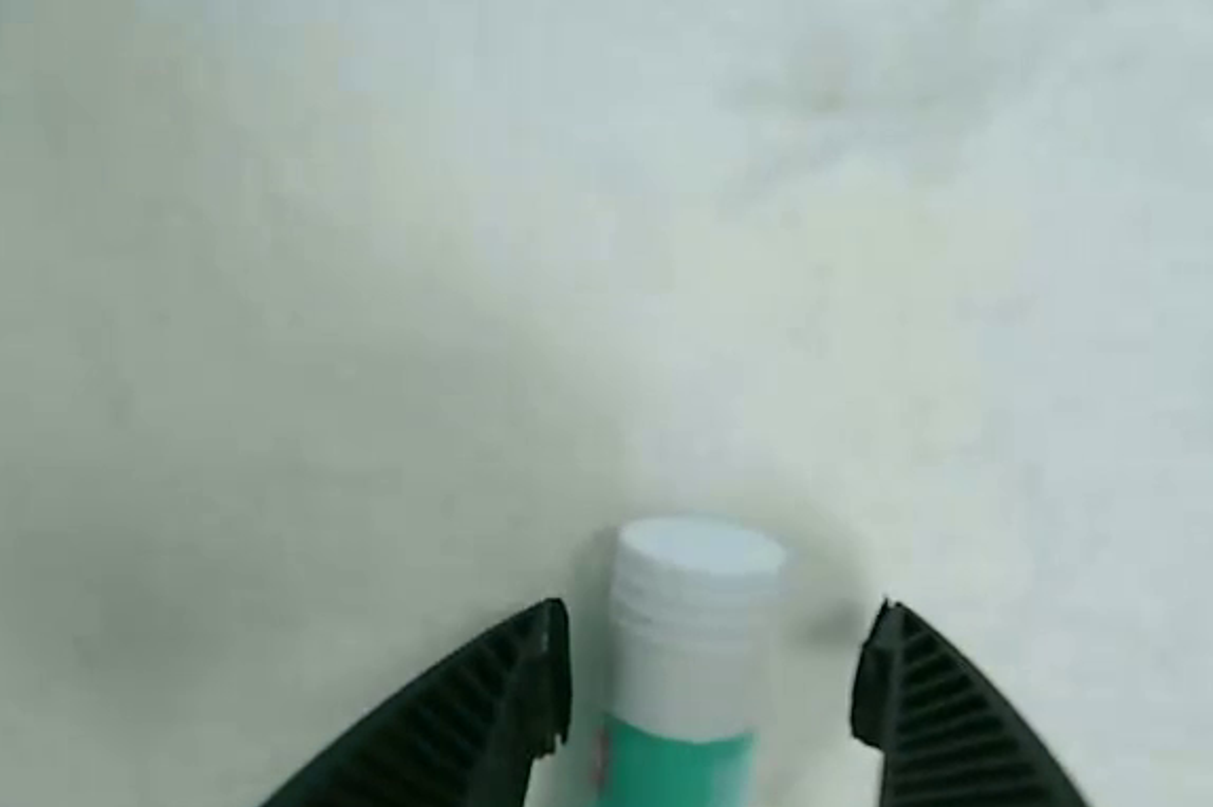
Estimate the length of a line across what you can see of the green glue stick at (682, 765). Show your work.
True size ≈ 2.0 cm
Endpoints: (601, 756), (748, 773)
Apparent size = √((748 - 601)² + (773 - 756)²) = 148 px
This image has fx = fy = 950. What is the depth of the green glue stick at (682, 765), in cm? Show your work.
Distance from the camera = focal length × true size / apparent size = 950 × 2.0 / 148 = 12.8 cm
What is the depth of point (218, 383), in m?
0.133
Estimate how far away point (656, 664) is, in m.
0.122
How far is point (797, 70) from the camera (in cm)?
12.7
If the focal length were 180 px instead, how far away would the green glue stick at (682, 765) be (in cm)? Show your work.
Distance from the camera = focal length × true size / apparent size = 180 × 2.0 / 148 = 2.4 cm
